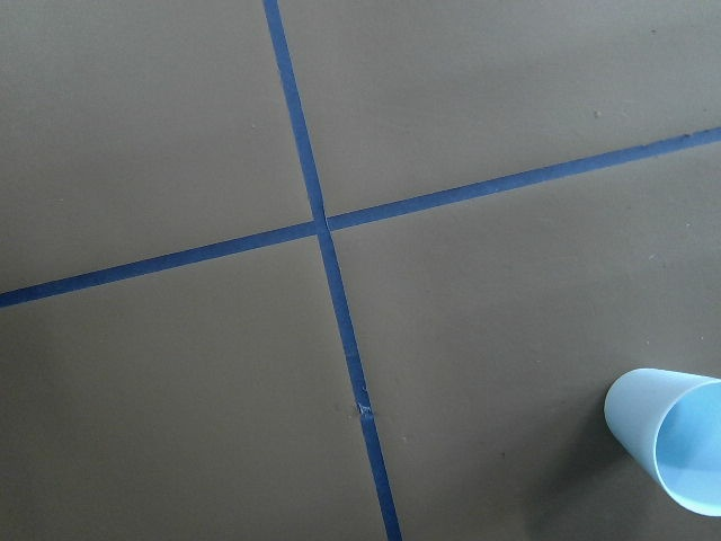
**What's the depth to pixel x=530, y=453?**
369 mm

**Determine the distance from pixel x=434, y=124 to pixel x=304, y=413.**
222 mm

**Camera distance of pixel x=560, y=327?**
369 mm

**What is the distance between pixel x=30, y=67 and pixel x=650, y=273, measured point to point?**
458 mm

